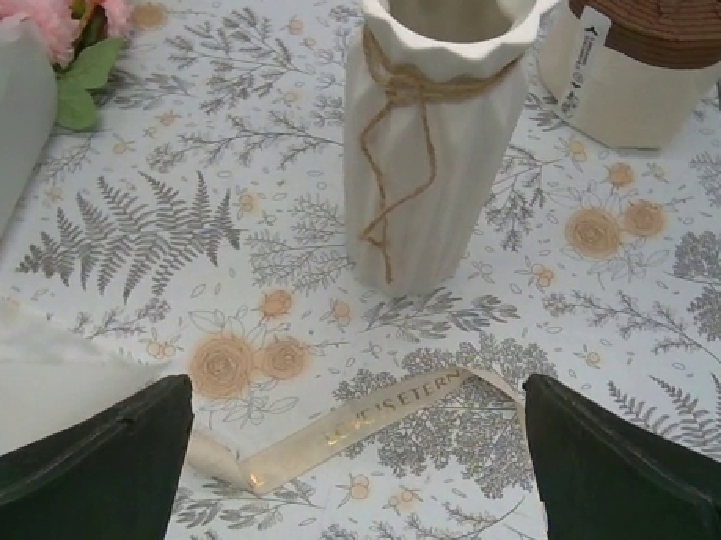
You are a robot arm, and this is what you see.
Prompt: What's farther from the viewpoint: point 605,363 or point 134,537?
Response: point 605,363

Prompt: What's farther from the viewpoint: point 96,164 or point 391,408?
Response: point 96,164

Prompt: What distance separates point 182,344 from the camera? I need it in mm.
Response: approx. 415 millimetres

